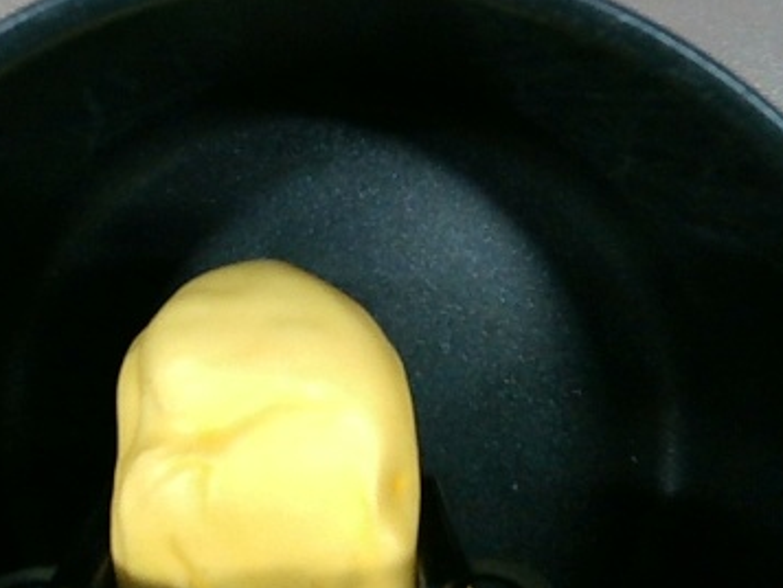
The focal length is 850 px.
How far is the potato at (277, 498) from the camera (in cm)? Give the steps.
Actual size: about 4.7 cm
Opposite edges: (112, 498), (420, 498)
Size in pixels = 420 - 112 = 308 px
Distance = focal length * actual size / size in pixels = 850 * 4.7 / 308 = 13.0 cm
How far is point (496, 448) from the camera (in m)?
0.182
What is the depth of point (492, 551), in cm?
18.3
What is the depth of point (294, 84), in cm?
17.3
